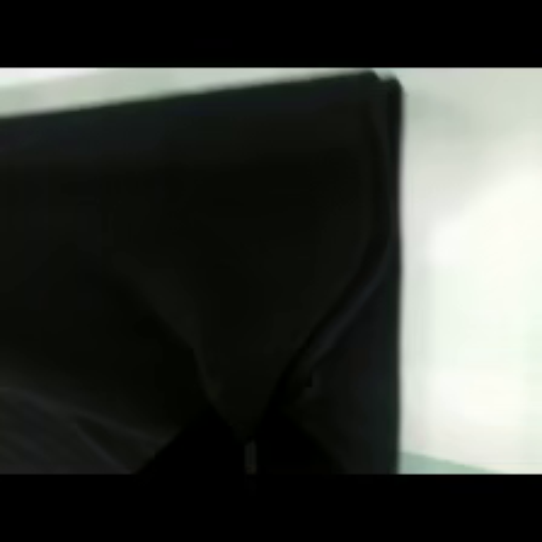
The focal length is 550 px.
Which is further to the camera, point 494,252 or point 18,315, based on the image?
point 18,315

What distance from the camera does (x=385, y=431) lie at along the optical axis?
22.9cm

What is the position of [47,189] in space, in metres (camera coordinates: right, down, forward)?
(-0.084, -0.050, 0.249)

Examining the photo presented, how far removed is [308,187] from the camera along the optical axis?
0.20 m

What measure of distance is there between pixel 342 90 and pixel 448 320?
8.8 cm

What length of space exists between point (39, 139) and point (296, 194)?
0.12 metres

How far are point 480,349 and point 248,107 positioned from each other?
0.12m

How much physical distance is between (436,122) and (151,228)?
11.8 centimetres

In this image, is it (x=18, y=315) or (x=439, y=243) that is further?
(x=18, y=315)

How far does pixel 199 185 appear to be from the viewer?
0.22 m

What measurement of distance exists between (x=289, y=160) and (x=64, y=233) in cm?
11.1

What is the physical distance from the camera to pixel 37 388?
0.28m

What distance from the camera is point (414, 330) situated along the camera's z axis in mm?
208

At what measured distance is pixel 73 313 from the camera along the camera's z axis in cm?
26.2

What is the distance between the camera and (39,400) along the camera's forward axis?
27.9 cm

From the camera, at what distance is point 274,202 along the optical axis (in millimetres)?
209

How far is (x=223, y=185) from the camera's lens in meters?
0.21

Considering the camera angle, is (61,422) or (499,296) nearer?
(499,296)

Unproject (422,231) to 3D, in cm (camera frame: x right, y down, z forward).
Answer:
(6.4, -2.4, 19.0)

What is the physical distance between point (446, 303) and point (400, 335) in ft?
0.07

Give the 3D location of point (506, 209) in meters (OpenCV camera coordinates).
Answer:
(0.084, -0.029, 0.173)
